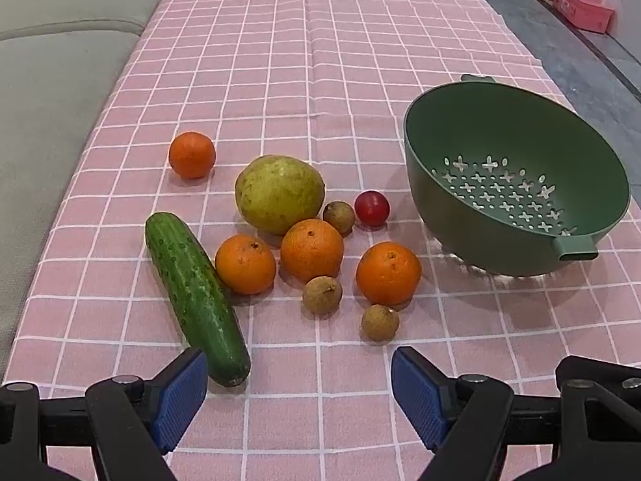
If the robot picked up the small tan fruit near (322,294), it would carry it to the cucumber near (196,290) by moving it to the left in the frame.
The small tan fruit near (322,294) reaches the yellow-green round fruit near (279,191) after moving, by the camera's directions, 0.030m left, 0.072m up and 0.025m forward.
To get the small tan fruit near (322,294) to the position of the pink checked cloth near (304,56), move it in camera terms 0.009m left, 0.278m up and 0.273m forward.
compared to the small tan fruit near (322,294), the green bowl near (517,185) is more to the right in this shot.
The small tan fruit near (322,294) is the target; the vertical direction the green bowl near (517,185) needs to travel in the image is down.
